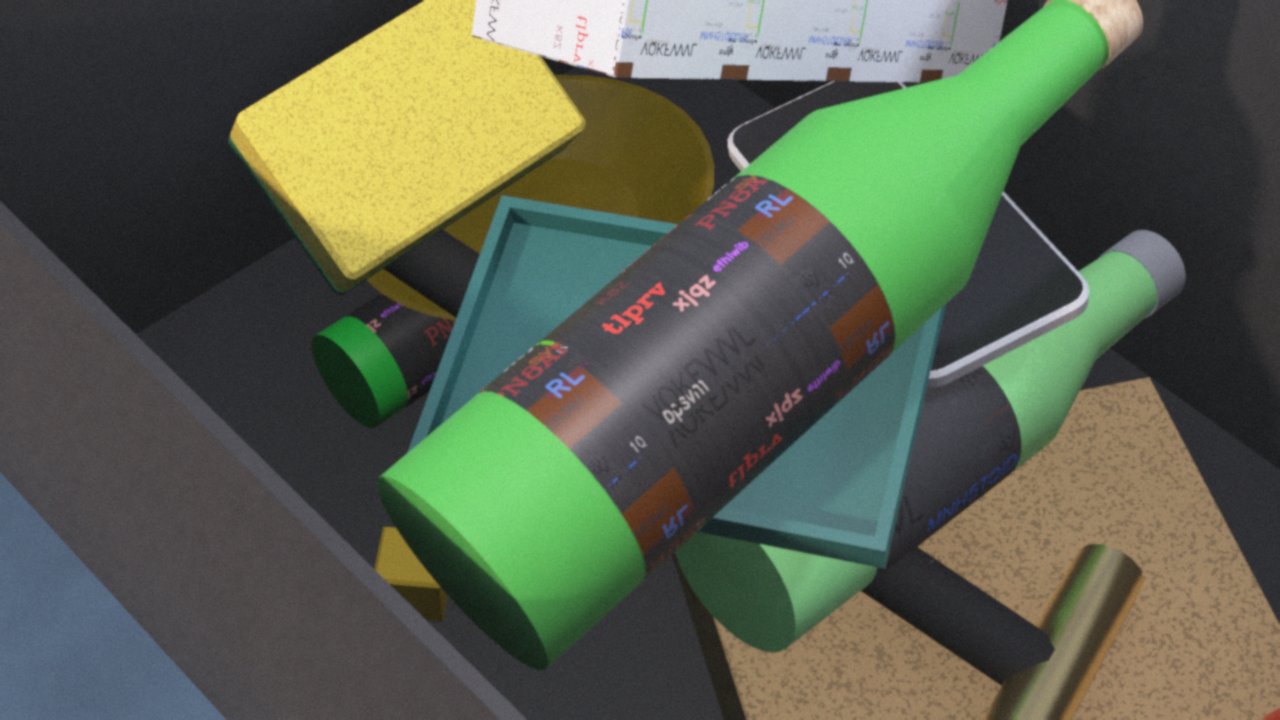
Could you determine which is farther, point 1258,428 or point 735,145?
point 1258,428

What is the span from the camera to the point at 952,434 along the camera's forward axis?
725 millimetres

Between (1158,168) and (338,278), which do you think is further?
(1158,168)

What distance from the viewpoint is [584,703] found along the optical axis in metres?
0.805

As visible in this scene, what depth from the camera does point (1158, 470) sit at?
0.827m

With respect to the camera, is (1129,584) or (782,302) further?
(1129,584)

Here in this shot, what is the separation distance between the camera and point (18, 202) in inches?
32.52

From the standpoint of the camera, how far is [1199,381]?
0.890 m

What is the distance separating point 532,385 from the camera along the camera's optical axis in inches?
24.34

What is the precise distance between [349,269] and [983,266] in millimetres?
225

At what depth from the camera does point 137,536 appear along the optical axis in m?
0.752

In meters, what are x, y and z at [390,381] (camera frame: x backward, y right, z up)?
(-0.862, -0.103, -0.009)

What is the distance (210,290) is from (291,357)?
0.056 meters

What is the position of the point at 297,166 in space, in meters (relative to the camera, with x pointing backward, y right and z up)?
(-0.735, -0.120, 0.068)

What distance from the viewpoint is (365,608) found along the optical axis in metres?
0.590

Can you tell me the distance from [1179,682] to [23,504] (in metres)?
0.466

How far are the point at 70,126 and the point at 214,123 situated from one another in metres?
0.073
